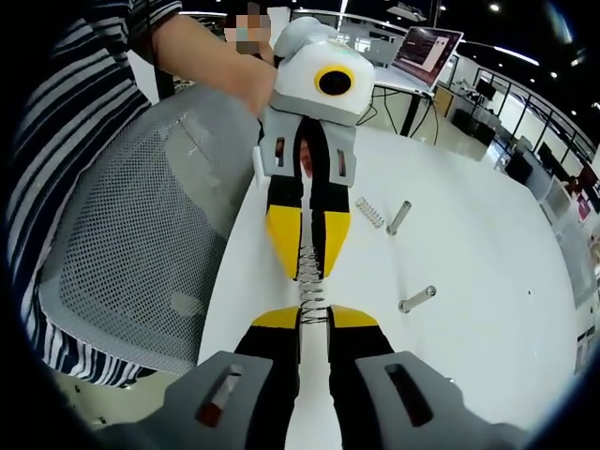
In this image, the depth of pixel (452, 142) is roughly 272.3 centimeters.
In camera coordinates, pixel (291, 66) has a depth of 10.5 centimeters.
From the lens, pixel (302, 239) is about 25.5 centimeters away.
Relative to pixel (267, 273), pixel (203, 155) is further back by 4.3 centimeters.
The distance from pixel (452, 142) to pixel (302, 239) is 393.9 centimeters.
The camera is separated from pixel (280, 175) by 13.3 centimeters.
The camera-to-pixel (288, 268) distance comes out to 12.5 centimeters.
